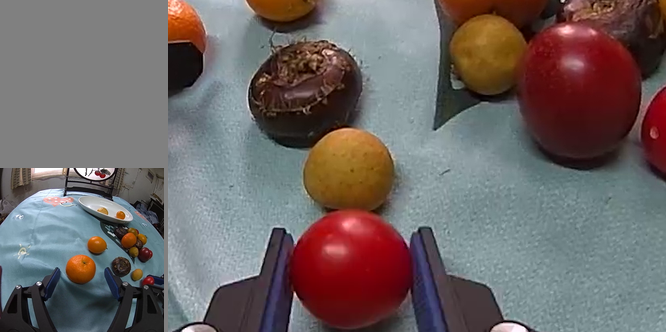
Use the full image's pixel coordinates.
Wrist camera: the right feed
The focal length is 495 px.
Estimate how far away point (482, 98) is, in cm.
16.8
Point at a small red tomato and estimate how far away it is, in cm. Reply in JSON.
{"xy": [352, 269], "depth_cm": 10.7}
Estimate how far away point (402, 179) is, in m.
0.153
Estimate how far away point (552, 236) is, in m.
0.127
